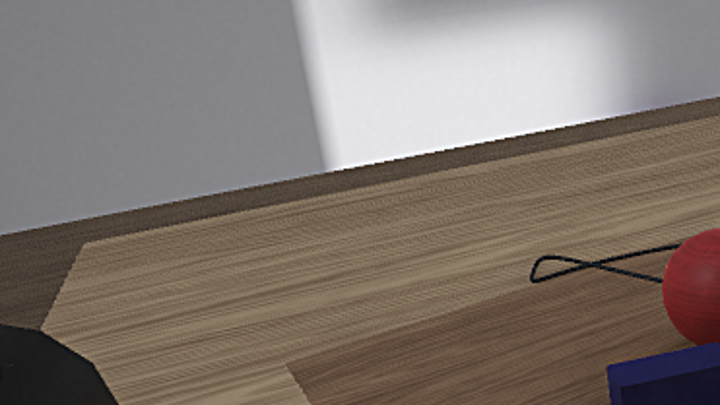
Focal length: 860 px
> is the camera less than 10 in away from the point at (379, 404)
True or false?
false
> ok so the point at (689, 402) and the point at (65, 400), which one is further away from the camera in this shot
Tell me briefly.
The point at (689, 402), by depth.
> The point at (653, 332) vs the point at (431, 188), which is nearer the lens? Tell me briefly.
The point at (653, 332) is closer.
> please estimate depth for the point at (662, 318)
Tell me briefly.
Roughly 21.9 in.
> Quick one: depth of the point at (649, 394)? Tell me briefly.
16.8 in.
